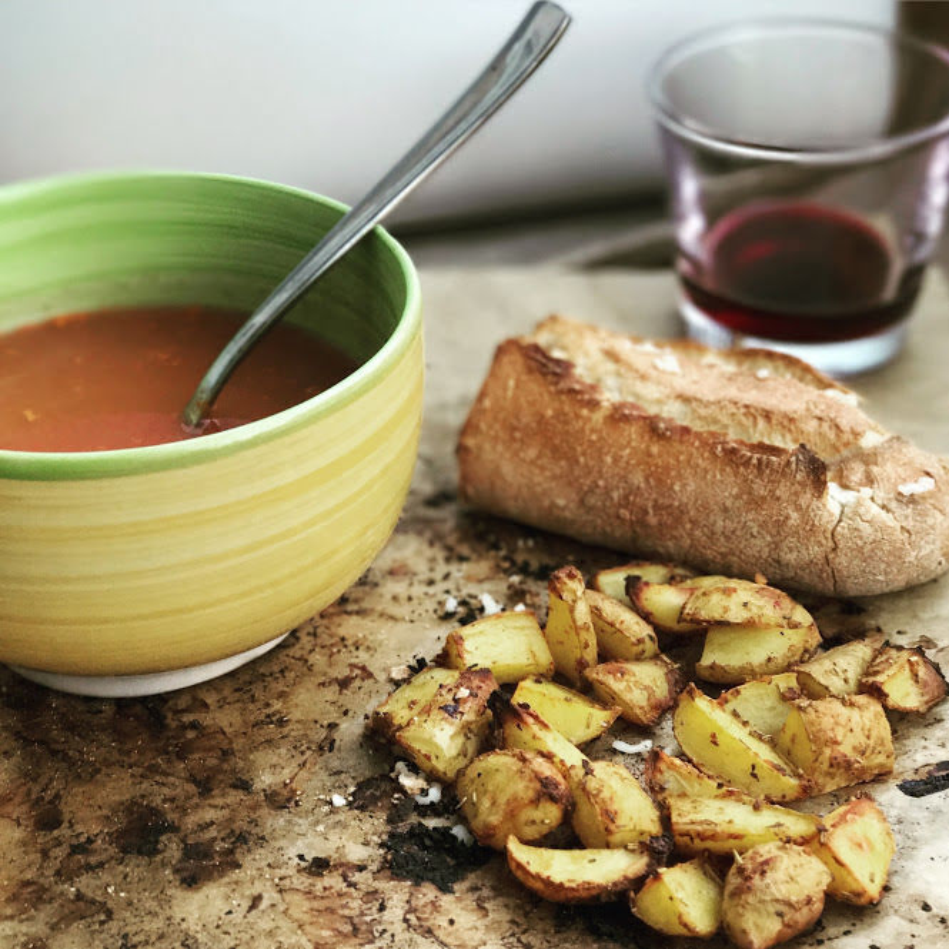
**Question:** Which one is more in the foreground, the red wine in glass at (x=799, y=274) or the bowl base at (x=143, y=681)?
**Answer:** The bowl base, by the look of it.

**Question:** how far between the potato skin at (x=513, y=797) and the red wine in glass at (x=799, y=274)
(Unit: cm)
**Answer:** Roughly 28.0 cm in a straight line.

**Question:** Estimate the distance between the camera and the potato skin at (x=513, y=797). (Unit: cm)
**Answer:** Its depth is about 50.0 cm.

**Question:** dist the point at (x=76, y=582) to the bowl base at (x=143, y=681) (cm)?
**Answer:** Roughly 6.0 cm in a straight line.

